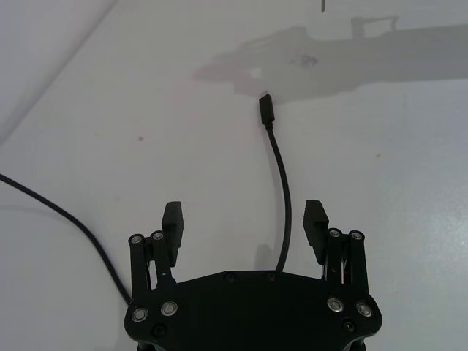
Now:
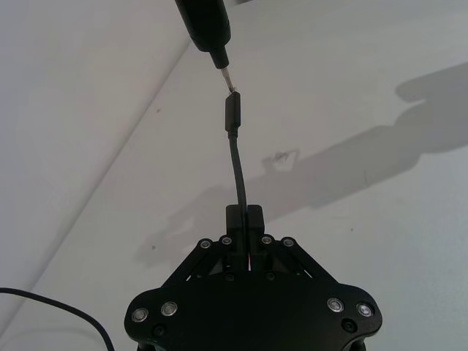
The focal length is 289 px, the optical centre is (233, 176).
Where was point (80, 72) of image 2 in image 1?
out of view
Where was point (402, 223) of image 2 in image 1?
[435, 159]
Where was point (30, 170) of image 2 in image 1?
out of view
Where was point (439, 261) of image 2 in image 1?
[466, 203]
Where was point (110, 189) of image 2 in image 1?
[91, 61]
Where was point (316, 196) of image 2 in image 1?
[346, 113]
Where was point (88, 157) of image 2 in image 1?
[63, 15]
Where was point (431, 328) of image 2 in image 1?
[445, 265]
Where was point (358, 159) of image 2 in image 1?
[399, 82]
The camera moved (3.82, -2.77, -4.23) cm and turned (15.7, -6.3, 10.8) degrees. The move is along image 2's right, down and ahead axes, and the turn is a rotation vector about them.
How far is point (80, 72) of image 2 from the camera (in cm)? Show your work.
Match in image 1: out of view, so can't triangulate
Estimated depth ≈ 48.2 cm
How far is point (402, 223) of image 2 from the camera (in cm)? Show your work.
Match in image 1: (435, 159)
Lens distortion: small
With the camera's turn undone = (435, 159) rotated by (-15.7, 6.3, -10.8) degrees = (487, 196)
Parallax in x = 487 - 402 = 85 px
Pixels from centre = 487 - 233 = 254 px
Depth = (focal length * move right - pixels from centre * move ahead) / parallax = (289 * 3.82 - 254 * (-4.23)) / 85 = (1103.98 - (-1074.42)) / 85 = 2178.4 / 85 = 25.6 cm
